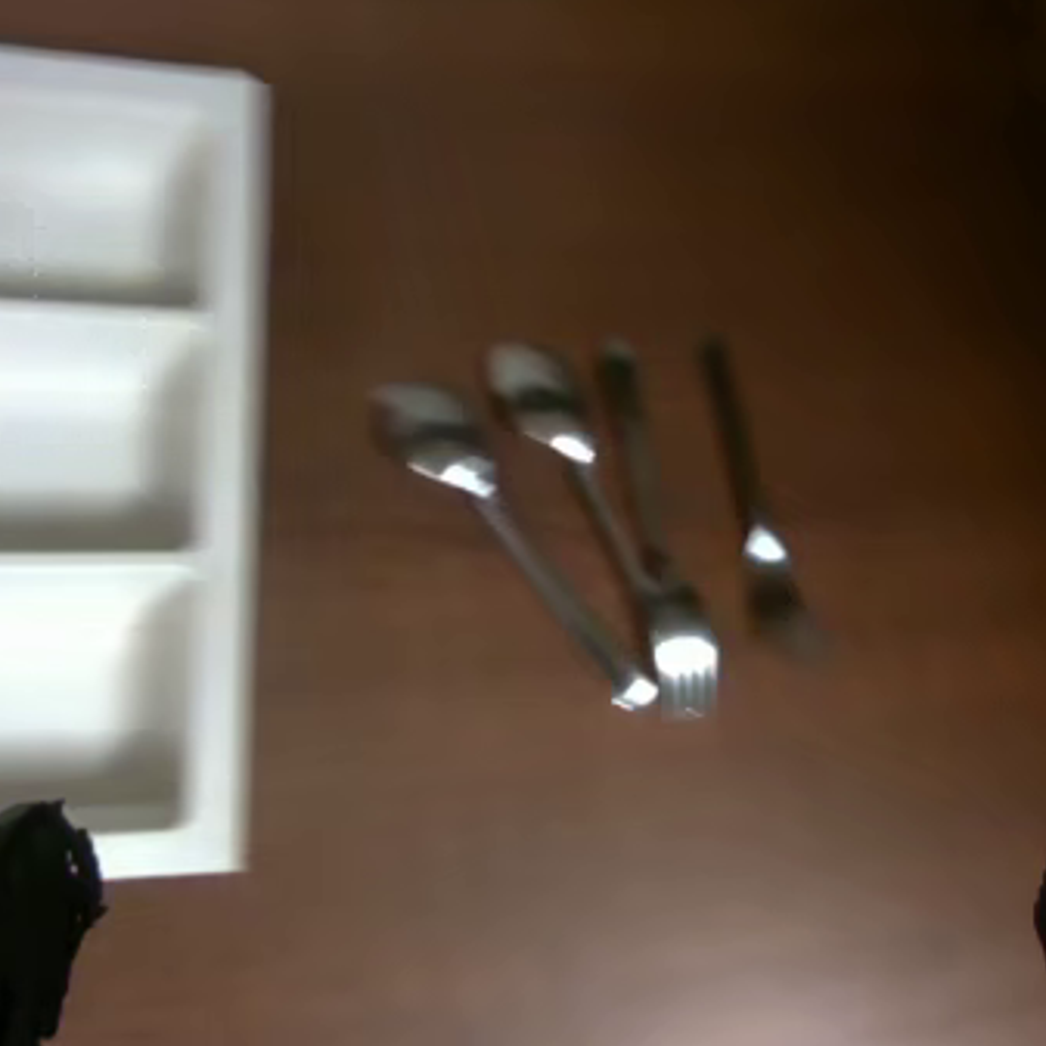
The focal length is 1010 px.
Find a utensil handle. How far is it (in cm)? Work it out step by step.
Position in the image: (613, 367)
Edge pixels: (611, 345), (660, 572)
Apparent span = sqrt((660 - 611)^2 + (572 - 345)^2) = 232 px
Physical span: about 11.8 cm
Distance from the camera = focal length * physical span / apparent span = 1010 * 11.8 / 232 = 51.4 cm
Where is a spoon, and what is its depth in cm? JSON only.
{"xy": [426, 429], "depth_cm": 47.2}
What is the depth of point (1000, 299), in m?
0.59
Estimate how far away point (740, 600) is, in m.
0.49
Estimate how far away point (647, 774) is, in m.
0.46
